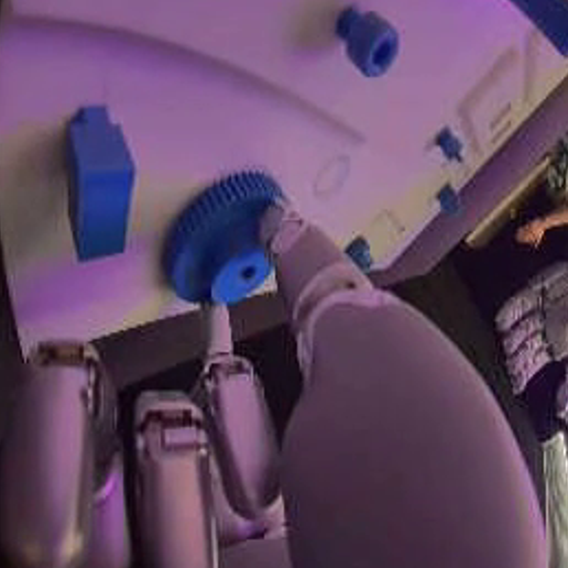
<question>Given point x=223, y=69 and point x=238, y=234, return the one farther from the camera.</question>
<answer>point x=238, y=234</answer>
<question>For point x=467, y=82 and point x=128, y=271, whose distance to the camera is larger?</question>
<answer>point x=467, y=82</answer>
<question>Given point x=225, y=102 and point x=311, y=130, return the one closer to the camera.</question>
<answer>point x=225, y=102</answer>
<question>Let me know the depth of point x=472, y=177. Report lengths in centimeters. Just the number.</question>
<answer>31.0</answer>
